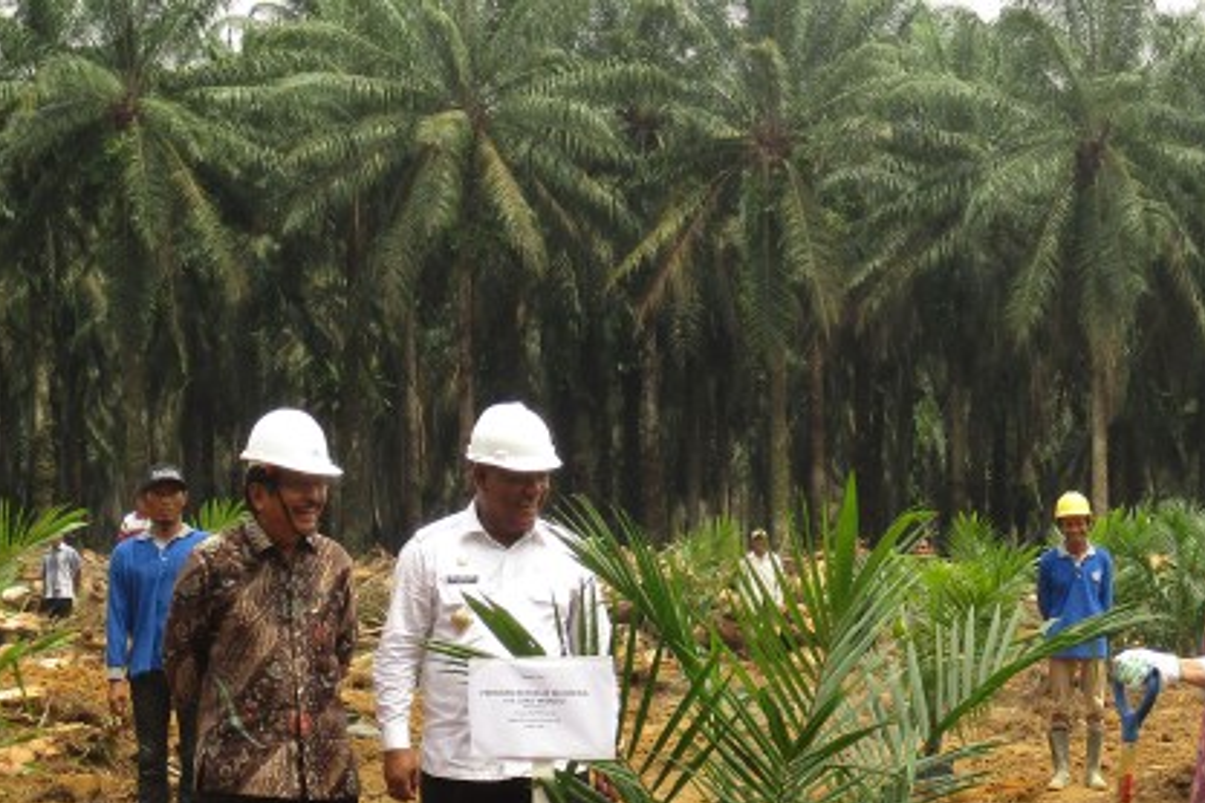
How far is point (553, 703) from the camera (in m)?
6.613
